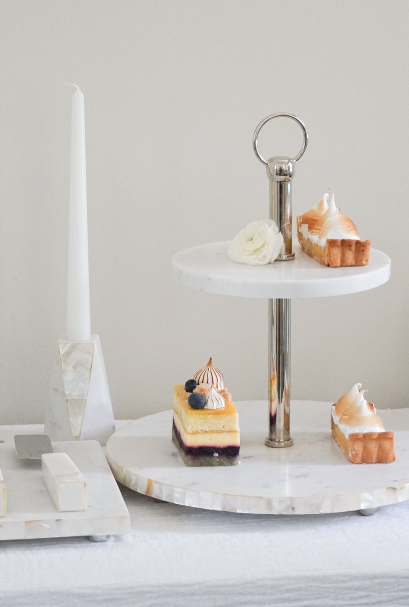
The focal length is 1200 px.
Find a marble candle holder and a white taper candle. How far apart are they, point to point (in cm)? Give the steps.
Marble candle holder: at (79, 393), depth: about 126.1 cm
White taper candle: at (78, 230), depth: about 124.9 cm
Gap in the image plane: about 17.0 cm
Depth gap = 126.1 - 124.9 = 1.2 cm
Total distance = sqrt(gap in the image plane^2 + depth gap^2) = sqrt(17.0^2 + 1.2^2) = 17.0 cm
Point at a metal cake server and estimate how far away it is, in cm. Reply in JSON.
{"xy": [32, 445], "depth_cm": 119.6}
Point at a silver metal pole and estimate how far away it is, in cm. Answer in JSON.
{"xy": [279, 305], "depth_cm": 119.6}
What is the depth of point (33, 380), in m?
1.451
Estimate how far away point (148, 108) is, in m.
1.396
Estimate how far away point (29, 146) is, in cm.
138.4
